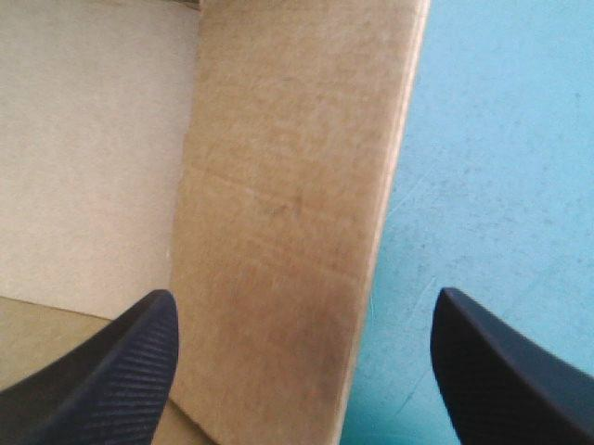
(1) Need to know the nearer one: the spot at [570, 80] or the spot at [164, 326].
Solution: Pretty sure it's the spot at [164, 326].
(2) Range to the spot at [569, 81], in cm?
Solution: The spot at [569, 81] sits about 24.6 cm away.
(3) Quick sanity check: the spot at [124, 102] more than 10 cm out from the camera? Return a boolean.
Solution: true
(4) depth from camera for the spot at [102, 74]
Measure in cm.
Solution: Close to 25.8 cm.
